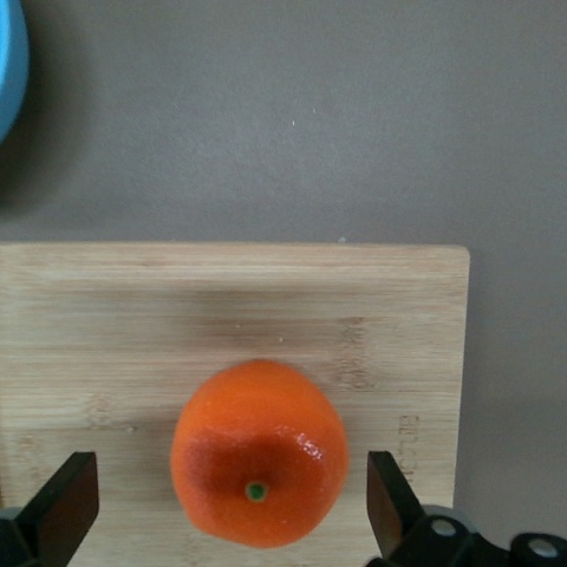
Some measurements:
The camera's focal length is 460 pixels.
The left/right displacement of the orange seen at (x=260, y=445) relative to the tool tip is 1 cm to the right.
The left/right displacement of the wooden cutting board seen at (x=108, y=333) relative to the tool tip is 6 cm to the left.
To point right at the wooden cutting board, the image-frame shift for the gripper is up.
